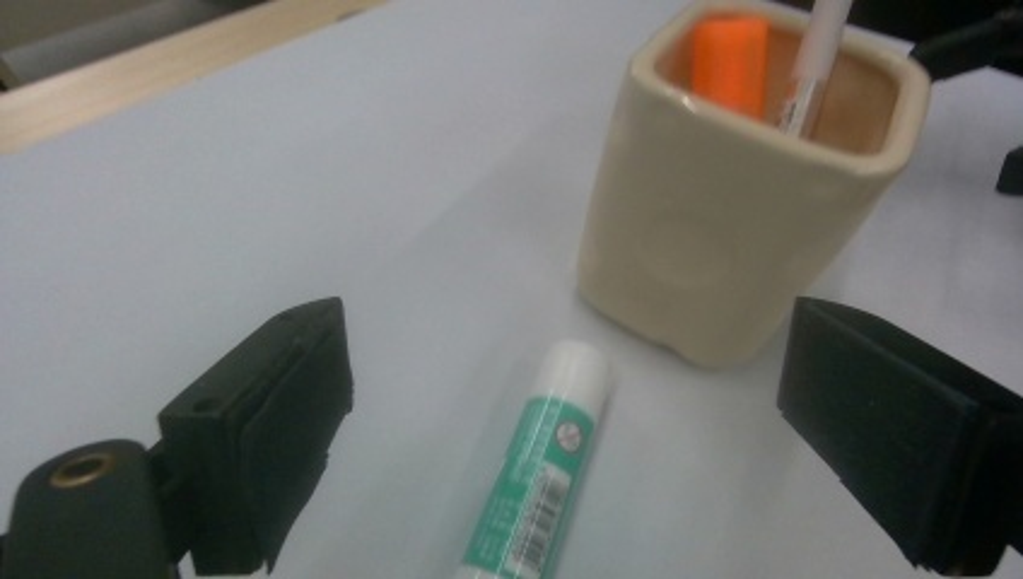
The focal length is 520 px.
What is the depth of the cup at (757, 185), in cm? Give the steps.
Real size ~ 7.6 cm
Edge pixels: (615, 111), (850, 234)
Size in pixels = sqrt((850 - 615)**2 + (234 - 111)**2) = 265 px
Depth = focal length * real size / size in pixels = 520 * 7.6 / 265 = 14.9 cm
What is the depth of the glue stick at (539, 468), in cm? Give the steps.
Real size ~ 2.5 cm
Edge pixels: (506, 455), (580, 484)
Size in pixels = sqrt((580 - 506)**2 + (484 - 455)**2) = 79 px
Depth = focal length * real size / size in pixels = 520 * 2.5 / 79 = 16.5 cm
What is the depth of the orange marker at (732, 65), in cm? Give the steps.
Real size ~ 2.5 cm
Edge pixels: (693, 63), (766, 68)
Size in pixels = sqrt((766 - 693)**2 + (68 - 63)**2) = 73 px
Depth = focal length * real size / size in pixels = 520 * 2.5 / 73 = 17.8 cm
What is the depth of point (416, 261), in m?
0.240
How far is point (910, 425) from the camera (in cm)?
6.8
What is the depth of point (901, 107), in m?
0.151
